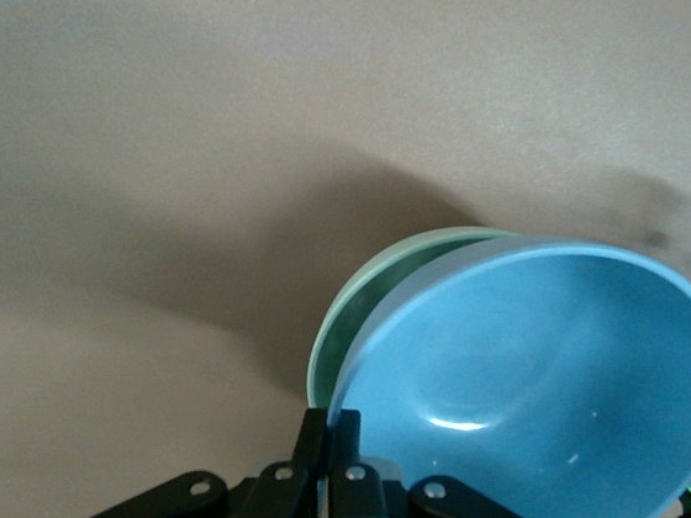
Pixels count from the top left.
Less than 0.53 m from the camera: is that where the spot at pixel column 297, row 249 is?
Yep
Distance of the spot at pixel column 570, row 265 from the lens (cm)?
16.8 cm
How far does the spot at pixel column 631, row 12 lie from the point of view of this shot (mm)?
203 mm
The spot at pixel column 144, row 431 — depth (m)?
0.259 m
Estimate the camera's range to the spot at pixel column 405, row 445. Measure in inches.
7.6 in
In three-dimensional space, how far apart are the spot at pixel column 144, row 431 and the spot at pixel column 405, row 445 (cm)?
15.0 cm
